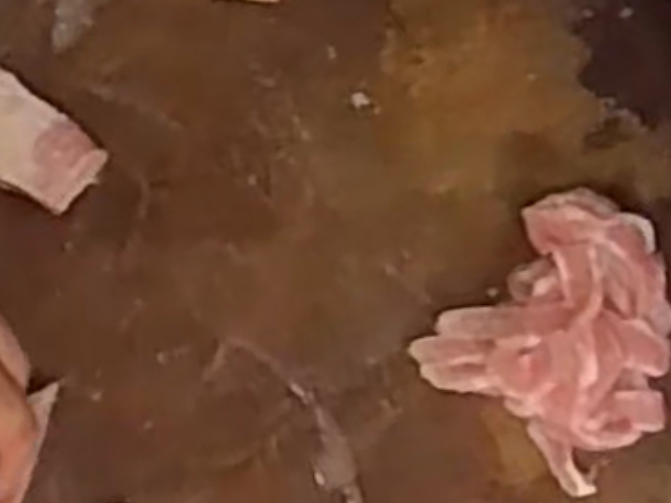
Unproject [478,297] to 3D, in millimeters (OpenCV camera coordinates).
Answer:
(52, 17, 495)

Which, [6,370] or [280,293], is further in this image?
[280,293]

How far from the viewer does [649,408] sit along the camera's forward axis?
48.0 cm

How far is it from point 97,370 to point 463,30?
0.193 metres

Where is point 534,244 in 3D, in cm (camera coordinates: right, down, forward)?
(7.3, -0.3, 49.6)

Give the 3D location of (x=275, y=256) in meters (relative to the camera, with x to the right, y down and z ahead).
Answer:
(-0.022, 0.002, 0.488)

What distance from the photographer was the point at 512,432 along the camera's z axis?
19.30 inches

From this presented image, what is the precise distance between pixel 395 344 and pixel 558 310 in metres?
0.059

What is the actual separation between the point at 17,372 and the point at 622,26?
27.3cm

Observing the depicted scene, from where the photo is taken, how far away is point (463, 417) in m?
0.488

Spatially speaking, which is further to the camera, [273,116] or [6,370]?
[273,116]

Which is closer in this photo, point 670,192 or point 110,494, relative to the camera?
point 110,494

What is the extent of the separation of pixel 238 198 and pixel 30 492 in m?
0.130

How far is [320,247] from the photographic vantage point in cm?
49.1

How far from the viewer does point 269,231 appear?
49.0cm

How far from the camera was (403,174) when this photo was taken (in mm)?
502

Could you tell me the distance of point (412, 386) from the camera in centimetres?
48.6

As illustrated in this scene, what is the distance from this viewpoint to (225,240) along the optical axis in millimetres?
485

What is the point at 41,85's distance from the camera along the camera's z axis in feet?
1.595

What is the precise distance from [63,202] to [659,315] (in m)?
0.217

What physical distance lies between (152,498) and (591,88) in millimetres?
229
